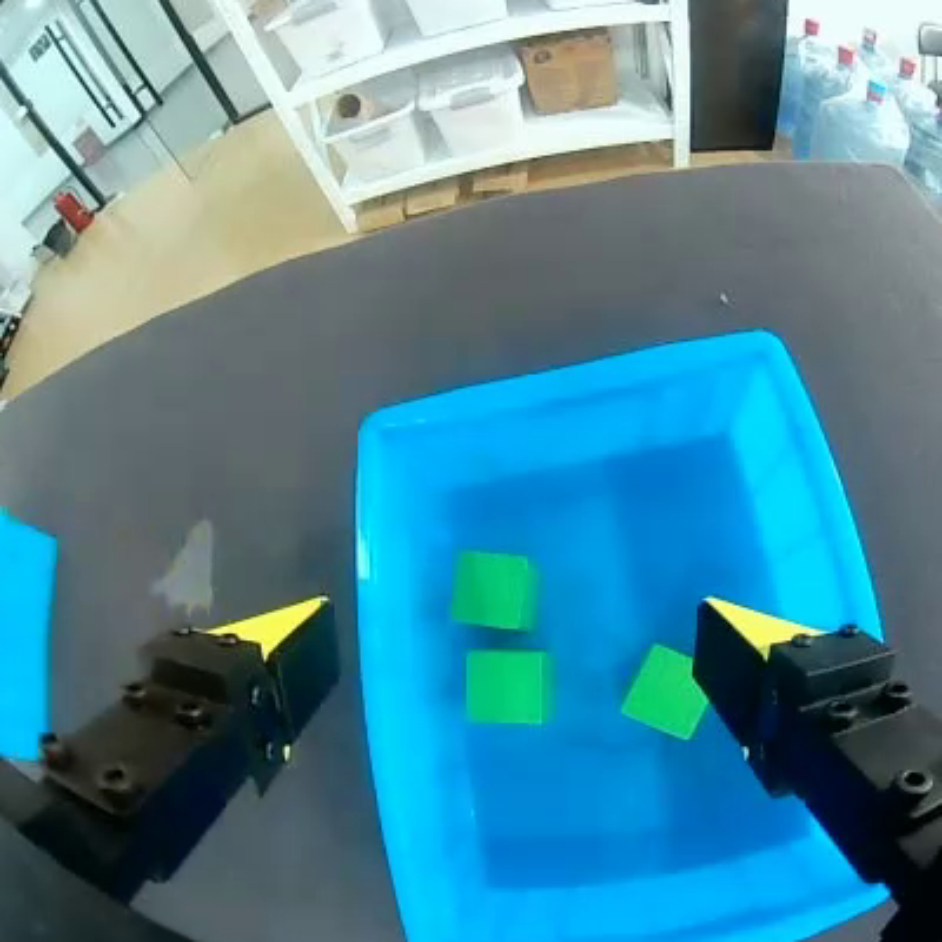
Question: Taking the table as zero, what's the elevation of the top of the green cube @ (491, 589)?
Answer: Its top is 3.4 cm up.

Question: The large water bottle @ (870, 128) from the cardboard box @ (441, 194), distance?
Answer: approx 127.1 cm

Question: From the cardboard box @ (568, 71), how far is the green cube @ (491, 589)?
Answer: approx 151.8 cm

